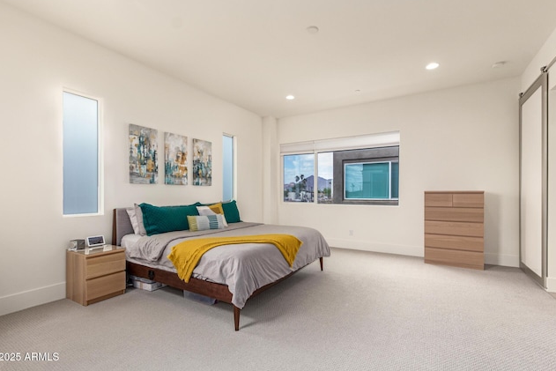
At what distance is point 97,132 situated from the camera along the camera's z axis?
132 inches

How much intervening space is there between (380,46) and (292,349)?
3.30 m

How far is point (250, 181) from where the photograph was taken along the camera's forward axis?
19.3ft

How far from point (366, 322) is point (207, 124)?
3881mm

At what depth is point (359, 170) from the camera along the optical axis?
5.83 meters

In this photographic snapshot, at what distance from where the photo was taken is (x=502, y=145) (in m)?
4.24

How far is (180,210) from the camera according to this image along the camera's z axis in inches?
151

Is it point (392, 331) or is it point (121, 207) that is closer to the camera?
point (392, 331)

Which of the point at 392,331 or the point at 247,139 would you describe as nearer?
the point at 392,331

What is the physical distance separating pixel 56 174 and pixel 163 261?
147 cm

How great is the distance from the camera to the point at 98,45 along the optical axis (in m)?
3.29

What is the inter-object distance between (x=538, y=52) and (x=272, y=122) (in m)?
4.44

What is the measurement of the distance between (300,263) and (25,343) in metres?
2.45

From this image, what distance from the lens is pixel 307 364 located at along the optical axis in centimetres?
184

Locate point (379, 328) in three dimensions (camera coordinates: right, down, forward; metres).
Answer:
(0.85, 1.20, 2.31)

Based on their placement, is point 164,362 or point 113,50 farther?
point 113,50

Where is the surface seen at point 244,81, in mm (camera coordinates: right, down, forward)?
(-526, -1634, 4329)

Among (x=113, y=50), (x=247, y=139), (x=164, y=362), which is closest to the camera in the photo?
(x=164, y=362)

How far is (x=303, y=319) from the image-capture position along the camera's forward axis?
8.17 ft

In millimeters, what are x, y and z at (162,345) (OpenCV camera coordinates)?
(-869, 1200, 2076)

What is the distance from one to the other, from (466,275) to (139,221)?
438cm

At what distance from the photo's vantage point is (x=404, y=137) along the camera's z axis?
4988mm

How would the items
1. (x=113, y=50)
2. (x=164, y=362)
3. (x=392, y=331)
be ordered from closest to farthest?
(x=164, y=362) → (x=392, y=331) → (x=113, y=50)
